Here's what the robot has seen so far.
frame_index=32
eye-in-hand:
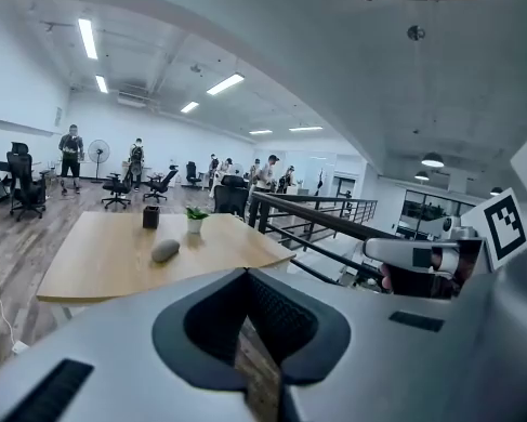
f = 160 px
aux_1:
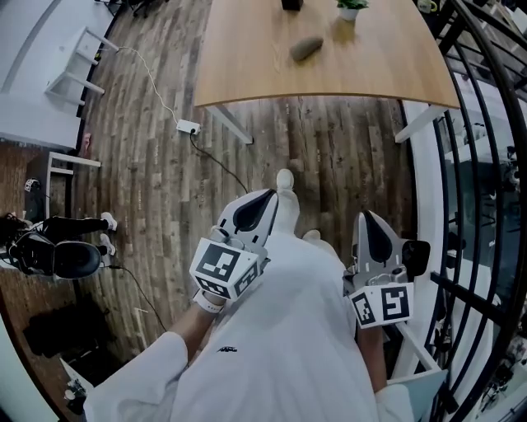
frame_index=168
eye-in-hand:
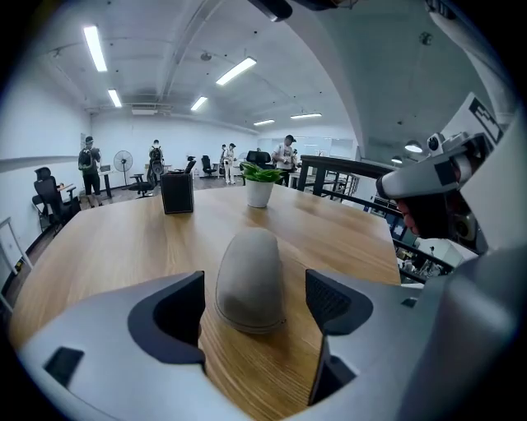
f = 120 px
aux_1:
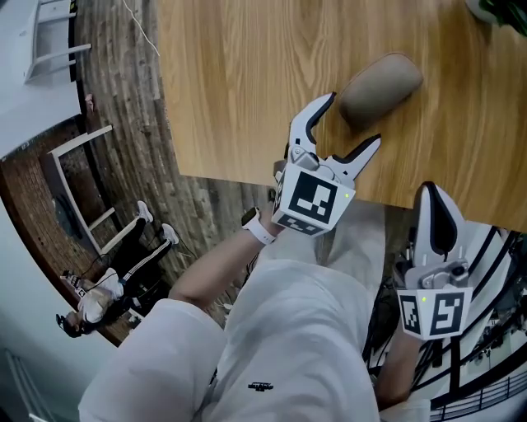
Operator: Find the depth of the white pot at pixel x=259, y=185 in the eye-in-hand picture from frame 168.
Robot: The white pot at pixel x=259, y=185 in the eye-in-hand picture from frame 168 sits about 0.40 meters away.
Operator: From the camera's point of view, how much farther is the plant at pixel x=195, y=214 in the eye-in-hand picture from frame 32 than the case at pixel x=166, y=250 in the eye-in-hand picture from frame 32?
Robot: The plant at pixel x=195, y=214 in the eye-in-hand picture from frame 32 is 0.29 meters farther back.
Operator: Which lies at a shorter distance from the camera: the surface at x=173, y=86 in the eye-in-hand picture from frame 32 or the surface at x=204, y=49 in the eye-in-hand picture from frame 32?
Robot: The nearer one is the surface at x=204, y=49 in the eye-in-hand picture from frame 32.
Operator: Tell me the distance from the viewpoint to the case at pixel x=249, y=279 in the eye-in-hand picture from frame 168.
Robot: 0.11 meters, roughly.
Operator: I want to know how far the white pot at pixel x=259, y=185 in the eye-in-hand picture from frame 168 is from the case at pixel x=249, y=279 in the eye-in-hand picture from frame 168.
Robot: It's about 0.32 meters.
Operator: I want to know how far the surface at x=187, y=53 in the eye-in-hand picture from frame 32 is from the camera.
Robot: Roughly 2.30 meters.
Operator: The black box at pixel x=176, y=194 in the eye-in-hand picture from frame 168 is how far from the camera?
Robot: I'd say 0.31 meters.
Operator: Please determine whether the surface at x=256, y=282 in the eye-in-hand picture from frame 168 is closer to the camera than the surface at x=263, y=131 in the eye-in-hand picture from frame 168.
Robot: yes
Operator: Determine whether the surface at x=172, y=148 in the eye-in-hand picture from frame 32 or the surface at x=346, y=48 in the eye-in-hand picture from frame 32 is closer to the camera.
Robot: It's the surface at x=346, y=48 in the eye-in-hand picture from frame 32.
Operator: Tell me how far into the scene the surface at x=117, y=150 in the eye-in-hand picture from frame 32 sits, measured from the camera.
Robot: Estimated at 3.63 meters.
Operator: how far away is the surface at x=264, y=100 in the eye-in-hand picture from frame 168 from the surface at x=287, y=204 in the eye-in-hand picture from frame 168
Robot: approx 5.47 meters
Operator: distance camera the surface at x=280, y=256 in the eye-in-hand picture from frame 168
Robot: I'd say 0.22 meters.
